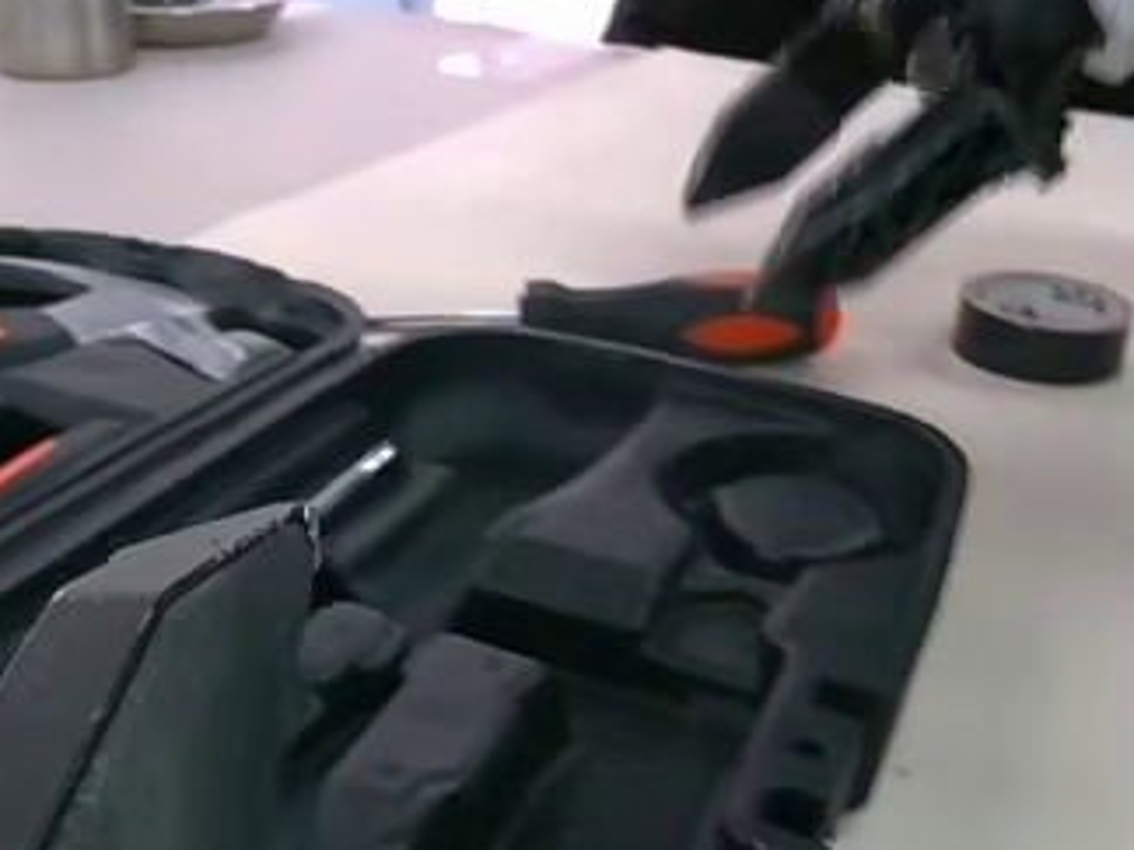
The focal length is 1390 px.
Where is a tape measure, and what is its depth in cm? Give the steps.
Position in the image: (1044, 330)
Endpoints: (957, 328), (1128, 328)
Size in pixels = 1128 - 957 = 171 px
Actual size: about 4.8 cm
Depth = focal length * actual size / size in pixels = 1390 * 4.8 / 171 = 39.0 cm
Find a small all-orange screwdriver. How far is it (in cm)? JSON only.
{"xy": [705, 320], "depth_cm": 37.7}
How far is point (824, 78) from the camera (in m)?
0.396
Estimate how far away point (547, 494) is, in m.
0.292
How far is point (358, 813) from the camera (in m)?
0.188
